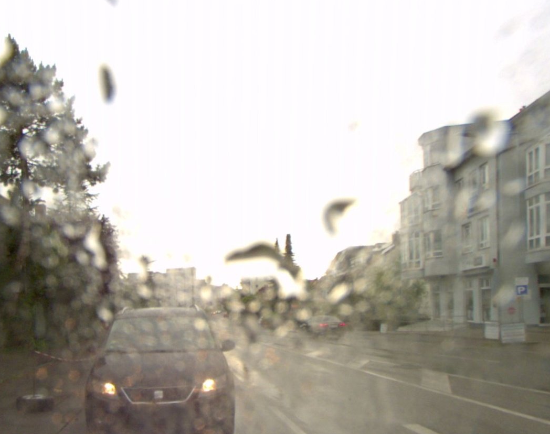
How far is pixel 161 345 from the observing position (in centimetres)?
794

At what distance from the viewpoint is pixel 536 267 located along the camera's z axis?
26.4 m

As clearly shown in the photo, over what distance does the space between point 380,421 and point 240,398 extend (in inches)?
115

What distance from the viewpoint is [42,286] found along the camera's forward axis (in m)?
19.7

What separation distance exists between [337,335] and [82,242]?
15931 mm

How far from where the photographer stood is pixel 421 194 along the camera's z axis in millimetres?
35485

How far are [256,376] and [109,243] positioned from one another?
19.1m

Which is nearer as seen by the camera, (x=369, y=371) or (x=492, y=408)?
(x=492, y=408)

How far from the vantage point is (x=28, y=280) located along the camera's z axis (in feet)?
64.6

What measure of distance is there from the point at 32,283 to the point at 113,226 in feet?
32.2

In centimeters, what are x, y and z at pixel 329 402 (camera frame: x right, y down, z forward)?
(95, 334, 859)

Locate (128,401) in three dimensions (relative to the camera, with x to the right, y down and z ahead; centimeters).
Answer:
(-158, 196, 470)

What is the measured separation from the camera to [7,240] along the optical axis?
18.4 meters

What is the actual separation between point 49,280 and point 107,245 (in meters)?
8.70

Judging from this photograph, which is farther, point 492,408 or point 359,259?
point 359,259

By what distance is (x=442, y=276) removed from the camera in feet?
114

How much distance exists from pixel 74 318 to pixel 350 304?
3114cm

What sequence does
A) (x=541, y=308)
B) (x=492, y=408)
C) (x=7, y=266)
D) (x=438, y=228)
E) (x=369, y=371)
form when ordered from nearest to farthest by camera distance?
(x=492, y=408), (x=369, y=371), (x=7, y=266), (x=541, y=308), (x=438, y=228)

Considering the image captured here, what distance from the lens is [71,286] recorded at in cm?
2147

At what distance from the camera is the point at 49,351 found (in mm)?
18869

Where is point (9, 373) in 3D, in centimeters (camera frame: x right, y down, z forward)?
(-735, 417, 1151)

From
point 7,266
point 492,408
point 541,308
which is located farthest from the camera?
point 541,308

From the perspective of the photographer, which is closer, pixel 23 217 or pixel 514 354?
pixel 514 354
